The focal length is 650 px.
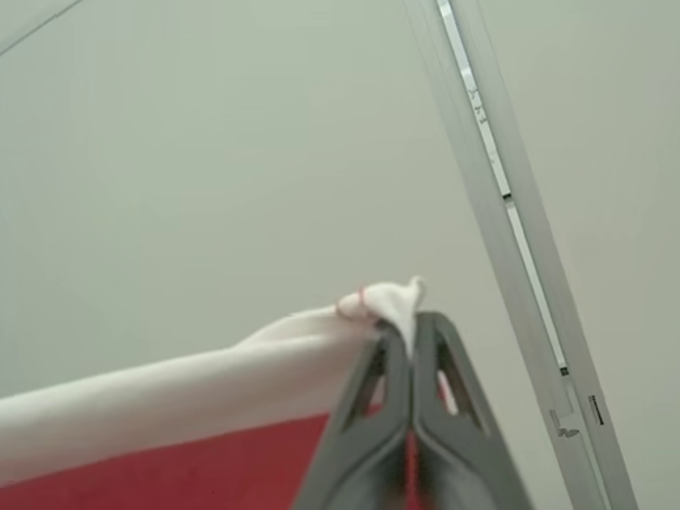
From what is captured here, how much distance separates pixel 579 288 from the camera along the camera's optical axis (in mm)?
737

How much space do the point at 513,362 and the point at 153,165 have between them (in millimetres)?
563

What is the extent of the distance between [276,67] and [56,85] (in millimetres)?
363

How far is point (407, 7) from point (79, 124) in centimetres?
51.8

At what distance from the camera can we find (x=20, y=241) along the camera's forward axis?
1059 millimetres

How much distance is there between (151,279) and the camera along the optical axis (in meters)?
0.97

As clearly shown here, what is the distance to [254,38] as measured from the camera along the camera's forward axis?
851mm

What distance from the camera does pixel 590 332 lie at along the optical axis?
0.73 m

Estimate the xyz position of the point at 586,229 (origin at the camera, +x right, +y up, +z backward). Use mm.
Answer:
(285, 29, -729)

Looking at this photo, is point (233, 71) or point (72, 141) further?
point (72, 141)

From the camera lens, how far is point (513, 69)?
2.457ft

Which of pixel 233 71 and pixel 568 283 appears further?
pixel 233 71

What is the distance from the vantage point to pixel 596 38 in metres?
0.71

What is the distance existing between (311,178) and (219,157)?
0.456 feet

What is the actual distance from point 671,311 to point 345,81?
47.0 cm

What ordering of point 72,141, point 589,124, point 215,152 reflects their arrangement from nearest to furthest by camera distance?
point 589,124
point 215,152
point 72,141

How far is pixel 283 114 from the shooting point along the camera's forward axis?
2.789 ft

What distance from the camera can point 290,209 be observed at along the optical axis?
0.86 m

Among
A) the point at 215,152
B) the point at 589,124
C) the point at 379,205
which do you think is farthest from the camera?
the point at 215,152

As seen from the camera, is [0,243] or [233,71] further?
[0,243]

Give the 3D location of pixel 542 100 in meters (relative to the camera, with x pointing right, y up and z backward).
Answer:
(0.234, 0.179, -0.739)

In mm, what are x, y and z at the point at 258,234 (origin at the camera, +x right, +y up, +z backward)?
(-109, 26, -890)

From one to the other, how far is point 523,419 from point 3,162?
87.1 centimetres
